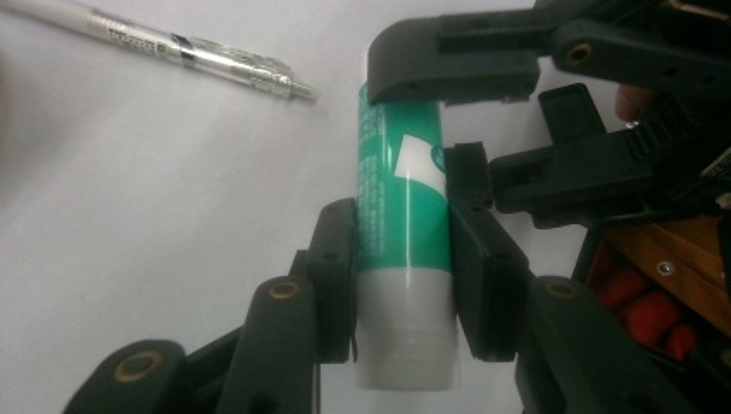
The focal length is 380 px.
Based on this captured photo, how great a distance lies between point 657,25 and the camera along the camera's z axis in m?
0.091

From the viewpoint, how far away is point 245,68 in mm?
169

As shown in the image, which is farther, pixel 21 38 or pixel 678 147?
pixel 21 38

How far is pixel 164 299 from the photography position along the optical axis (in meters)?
0.143

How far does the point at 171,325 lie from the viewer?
14.2 cm

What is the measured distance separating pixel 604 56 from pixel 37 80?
203 millimetres

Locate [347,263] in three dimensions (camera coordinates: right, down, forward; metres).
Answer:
(-0.003, 0.010, 0.068)

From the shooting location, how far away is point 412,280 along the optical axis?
3.02 inches

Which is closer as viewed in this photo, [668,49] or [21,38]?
[668,49]

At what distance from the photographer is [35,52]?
15.5cm

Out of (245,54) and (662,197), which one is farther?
(245,54)

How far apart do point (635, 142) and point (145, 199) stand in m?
0.186

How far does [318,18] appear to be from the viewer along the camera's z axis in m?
0.196

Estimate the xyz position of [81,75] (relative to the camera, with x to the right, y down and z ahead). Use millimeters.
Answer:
(-121, -56, 157)

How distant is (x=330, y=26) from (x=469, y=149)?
10.9 centimetres

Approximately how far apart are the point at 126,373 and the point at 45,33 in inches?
6.95

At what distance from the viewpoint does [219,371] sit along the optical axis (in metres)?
0.063
